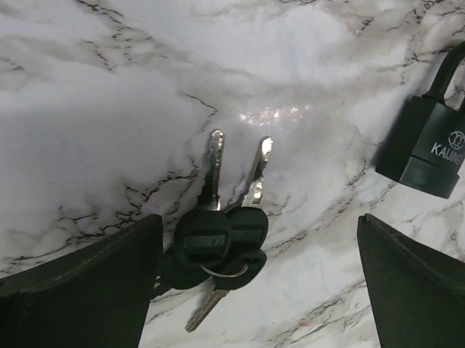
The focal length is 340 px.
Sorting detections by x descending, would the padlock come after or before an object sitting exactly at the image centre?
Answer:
before
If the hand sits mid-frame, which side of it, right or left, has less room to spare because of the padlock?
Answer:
right
